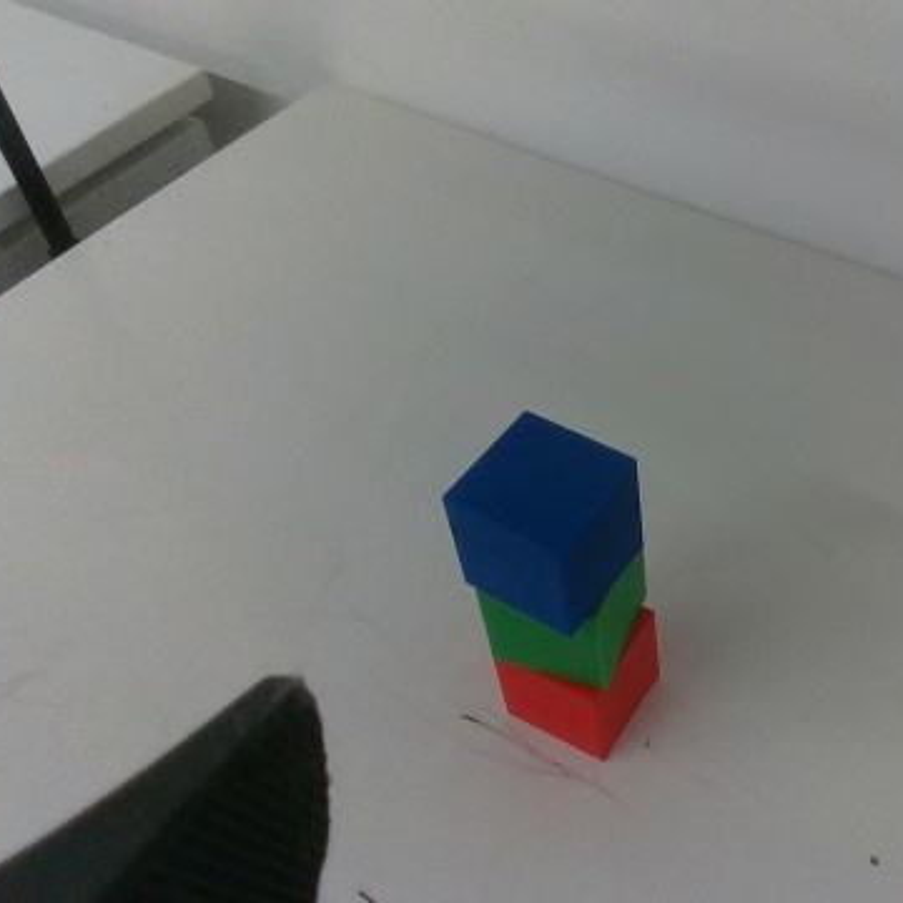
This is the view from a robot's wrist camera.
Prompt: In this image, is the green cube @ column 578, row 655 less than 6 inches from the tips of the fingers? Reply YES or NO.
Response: NO

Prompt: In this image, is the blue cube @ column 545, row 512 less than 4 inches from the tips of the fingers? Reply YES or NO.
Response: NO

